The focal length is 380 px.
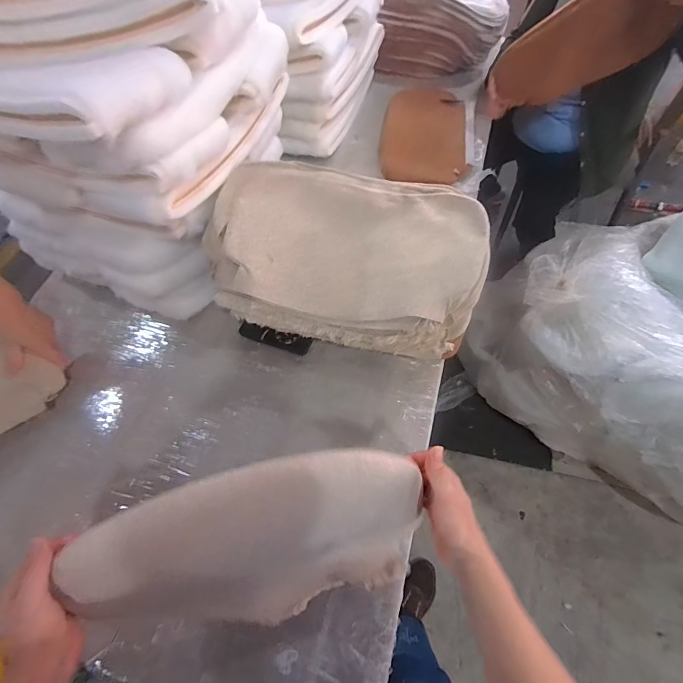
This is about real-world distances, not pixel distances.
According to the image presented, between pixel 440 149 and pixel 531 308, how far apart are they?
20.52 inches

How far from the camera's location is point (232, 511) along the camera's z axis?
1.439 feet

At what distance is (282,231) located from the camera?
69.9 cm

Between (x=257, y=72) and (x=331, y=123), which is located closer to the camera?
(x=257, y=72)

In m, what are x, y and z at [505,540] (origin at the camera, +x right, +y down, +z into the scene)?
(0.557, 0.675, 1.242)

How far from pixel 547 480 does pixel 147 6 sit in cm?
158.6

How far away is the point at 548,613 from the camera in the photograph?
1.10 meters

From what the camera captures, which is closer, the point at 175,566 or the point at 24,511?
the point at 175,566

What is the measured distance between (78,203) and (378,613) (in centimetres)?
88.1

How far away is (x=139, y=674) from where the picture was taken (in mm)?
559

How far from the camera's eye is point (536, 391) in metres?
1.15

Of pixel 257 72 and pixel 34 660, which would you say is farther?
pixel 257 72

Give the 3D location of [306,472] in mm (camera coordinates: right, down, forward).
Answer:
(-39, 153, 437)

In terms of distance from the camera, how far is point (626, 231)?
1321 millimetres

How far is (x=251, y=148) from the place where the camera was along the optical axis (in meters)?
0.79

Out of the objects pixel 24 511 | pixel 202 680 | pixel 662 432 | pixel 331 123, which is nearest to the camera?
pixel 202 680

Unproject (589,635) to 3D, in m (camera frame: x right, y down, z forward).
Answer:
(0.729, 0.864, 1.057)

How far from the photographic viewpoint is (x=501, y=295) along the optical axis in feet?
4.30

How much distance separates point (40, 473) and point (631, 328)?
4.420 ft

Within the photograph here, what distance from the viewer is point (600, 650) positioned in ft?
3.40

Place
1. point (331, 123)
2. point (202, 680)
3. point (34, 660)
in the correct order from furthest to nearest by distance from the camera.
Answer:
point (331, 123) > point (202, 680) > point (34, 660)

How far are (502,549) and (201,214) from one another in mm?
1331

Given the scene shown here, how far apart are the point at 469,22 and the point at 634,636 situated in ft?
6.37
